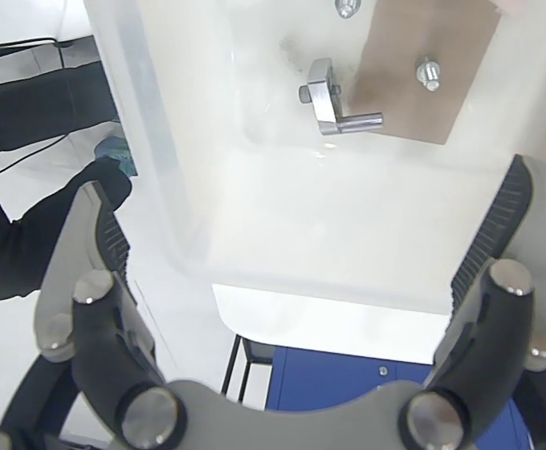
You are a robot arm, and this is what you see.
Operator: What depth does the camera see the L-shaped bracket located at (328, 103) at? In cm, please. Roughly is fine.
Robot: 19 centimetres
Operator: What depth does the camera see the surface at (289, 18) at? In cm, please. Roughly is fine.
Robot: 19 centimetres
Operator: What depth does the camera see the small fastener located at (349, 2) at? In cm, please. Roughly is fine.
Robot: 17 centimetres
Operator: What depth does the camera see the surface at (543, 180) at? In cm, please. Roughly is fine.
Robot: 9 centimetres
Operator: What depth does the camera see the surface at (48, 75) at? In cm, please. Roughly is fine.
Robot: 75 centimetres
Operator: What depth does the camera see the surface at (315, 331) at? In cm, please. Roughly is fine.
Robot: 43 centimetres
